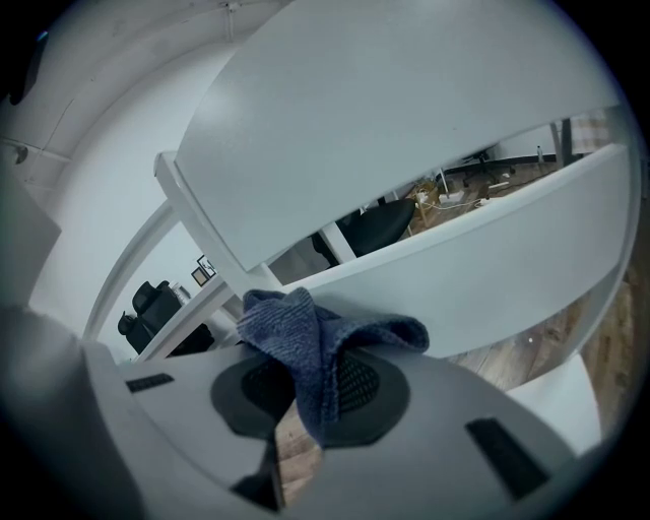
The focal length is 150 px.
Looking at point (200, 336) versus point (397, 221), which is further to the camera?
point (200, 336)

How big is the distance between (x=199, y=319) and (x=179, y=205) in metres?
0.430

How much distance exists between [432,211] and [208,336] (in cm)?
240.1

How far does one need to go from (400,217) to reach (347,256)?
41.7 centimetres

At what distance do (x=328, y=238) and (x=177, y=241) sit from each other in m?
1.394

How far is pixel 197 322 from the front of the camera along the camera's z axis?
1.205 feet

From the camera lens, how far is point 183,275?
3.688 feet

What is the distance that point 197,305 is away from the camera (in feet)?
1.133

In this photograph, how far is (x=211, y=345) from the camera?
1176 mm

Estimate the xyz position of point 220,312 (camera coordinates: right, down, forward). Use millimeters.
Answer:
(-920, 487, 1268)

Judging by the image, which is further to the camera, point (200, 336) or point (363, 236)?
point (200, 336)

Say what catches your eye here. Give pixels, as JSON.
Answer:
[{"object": "cloth", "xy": [317, 341]}]

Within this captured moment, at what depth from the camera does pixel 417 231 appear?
124.7 cm

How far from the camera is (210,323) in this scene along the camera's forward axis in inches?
48.97

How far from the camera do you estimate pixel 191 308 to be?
1.108 ft

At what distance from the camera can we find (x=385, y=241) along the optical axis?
0.661 metres

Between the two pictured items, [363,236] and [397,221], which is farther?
[363,236]

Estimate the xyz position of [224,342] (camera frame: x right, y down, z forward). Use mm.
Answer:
(-926, 813, 1278)
